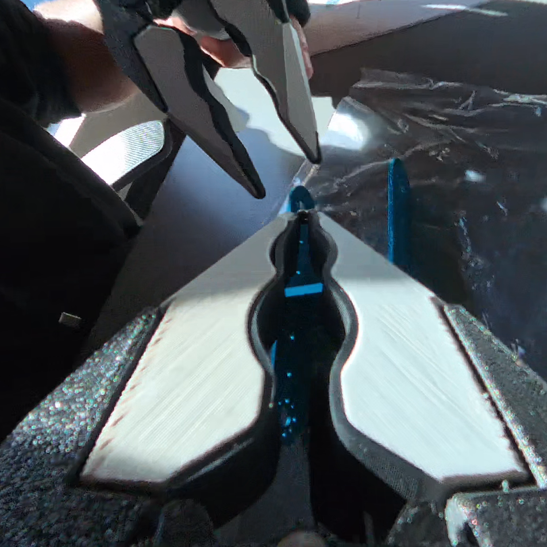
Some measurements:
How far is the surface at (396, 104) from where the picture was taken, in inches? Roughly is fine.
10 inches

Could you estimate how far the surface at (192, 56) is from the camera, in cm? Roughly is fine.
24 centimetres

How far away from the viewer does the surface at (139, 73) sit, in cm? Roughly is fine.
24 centimetres

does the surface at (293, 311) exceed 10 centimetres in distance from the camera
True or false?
true

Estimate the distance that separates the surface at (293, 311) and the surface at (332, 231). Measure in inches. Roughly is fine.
4 inches

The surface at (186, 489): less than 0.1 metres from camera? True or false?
true

